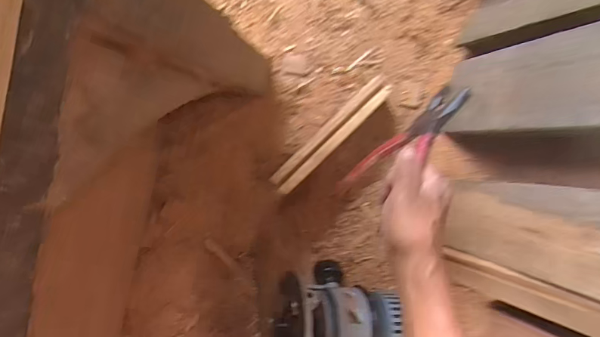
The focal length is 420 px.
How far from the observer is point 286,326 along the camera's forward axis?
0.629 metres

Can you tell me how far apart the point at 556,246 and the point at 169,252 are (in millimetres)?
573

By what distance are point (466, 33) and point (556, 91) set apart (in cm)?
20.0

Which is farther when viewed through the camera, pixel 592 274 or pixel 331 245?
pixel 331 245

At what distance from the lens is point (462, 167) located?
664 mm

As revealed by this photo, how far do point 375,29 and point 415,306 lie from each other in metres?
0.478

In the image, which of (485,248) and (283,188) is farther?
(283,188)

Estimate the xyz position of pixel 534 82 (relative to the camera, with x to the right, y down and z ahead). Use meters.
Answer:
(0.289, -0.106, 0.519)

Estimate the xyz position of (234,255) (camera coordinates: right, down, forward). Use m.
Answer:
(-0.116, 0.153, 0.744)

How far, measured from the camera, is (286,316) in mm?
630

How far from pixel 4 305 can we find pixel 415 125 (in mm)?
405

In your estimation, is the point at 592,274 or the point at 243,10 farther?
the point at 243,10

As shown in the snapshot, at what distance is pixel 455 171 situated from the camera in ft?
2.209

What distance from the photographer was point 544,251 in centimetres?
47.3

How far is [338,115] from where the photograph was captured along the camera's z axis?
653 mm

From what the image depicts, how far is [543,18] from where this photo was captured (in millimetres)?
519

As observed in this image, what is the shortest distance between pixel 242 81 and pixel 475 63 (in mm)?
340

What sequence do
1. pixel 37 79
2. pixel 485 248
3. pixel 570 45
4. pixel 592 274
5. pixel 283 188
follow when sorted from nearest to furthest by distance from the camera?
pixel 37 79 < pixel 592 274 < pixel 570 45 < pixel 485 248 < pixel 283 188

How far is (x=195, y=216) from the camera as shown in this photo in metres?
0.733

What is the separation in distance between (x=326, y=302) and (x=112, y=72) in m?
0.439

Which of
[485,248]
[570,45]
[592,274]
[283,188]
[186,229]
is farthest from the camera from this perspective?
[186,229]

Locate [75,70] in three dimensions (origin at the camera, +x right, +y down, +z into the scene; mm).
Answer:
(-157, -69, 295)

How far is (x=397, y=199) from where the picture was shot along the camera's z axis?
0.393 metres
